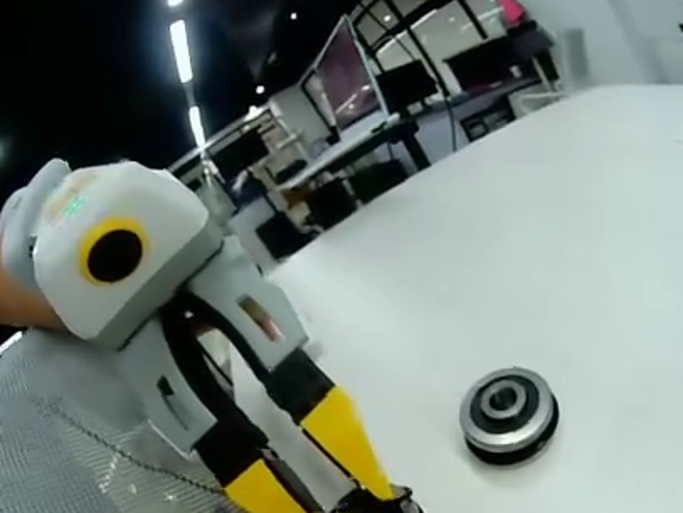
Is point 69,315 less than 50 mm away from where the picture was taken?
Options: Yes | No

No

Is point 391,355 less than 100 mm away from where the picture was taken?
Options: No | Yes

No

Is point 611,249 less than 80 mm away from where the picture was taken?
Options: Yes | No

No

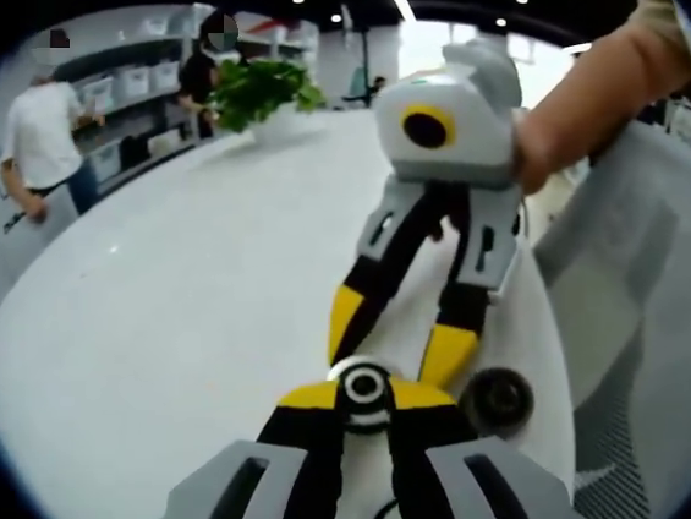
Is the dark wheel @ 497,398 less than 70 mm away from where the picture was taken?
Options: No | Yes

No

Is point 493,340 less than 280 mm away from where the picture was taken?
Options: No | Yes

Yes

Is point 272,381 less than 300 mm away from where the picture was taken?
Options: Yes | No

Yes

